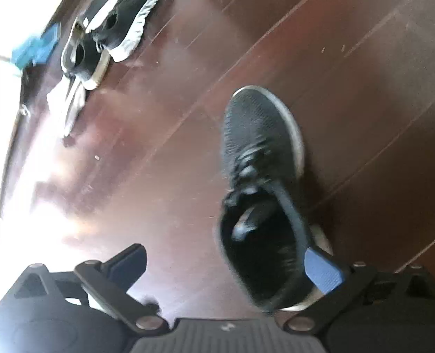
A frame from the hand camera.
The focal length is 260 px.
What's the depth to the surface at <95, 334>?
=> 4.8 cm
Estimate the camera's range to the surface at <35, 336>.
=> 4.3 cm
Please tell me the depth of the surface at <277, 337> as seen from the camera.
=> 5.0 cm
